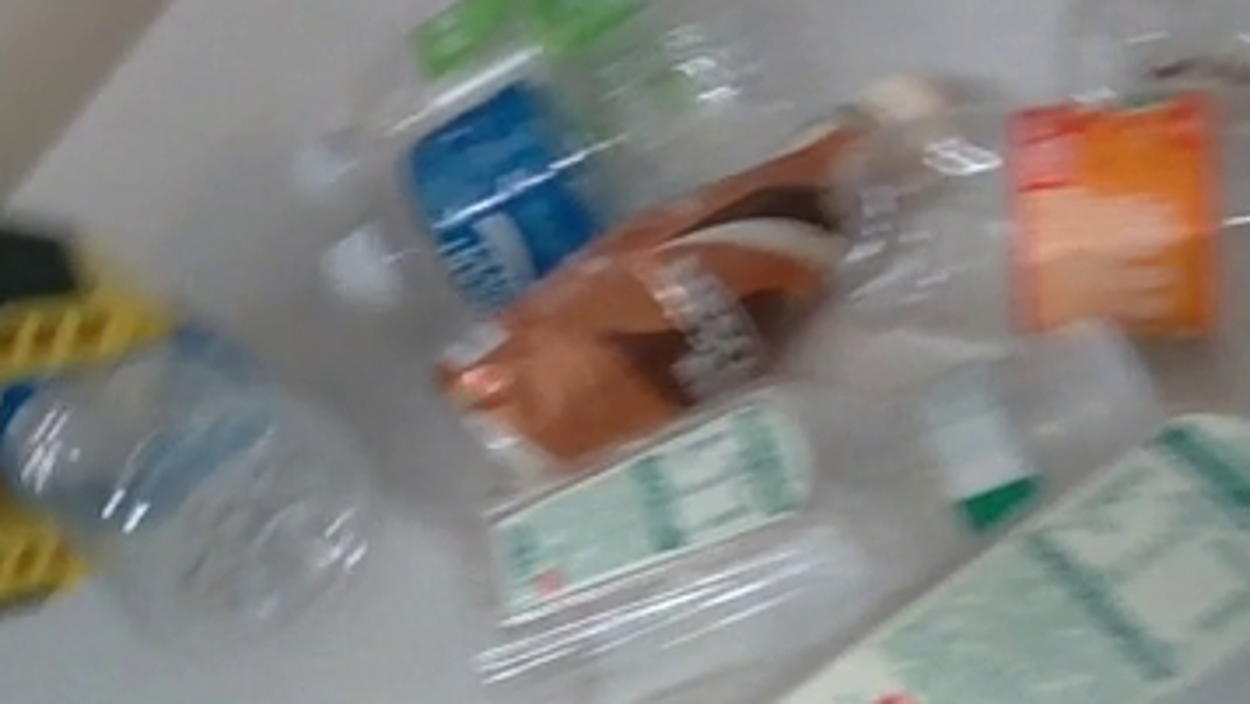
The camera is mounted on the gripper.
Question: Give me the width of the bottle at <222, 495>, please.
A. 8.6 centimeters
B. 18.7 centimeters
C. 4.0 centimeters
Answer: A

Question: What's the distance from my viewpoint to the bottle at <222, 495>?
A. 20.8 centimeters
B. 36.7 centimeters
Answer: B

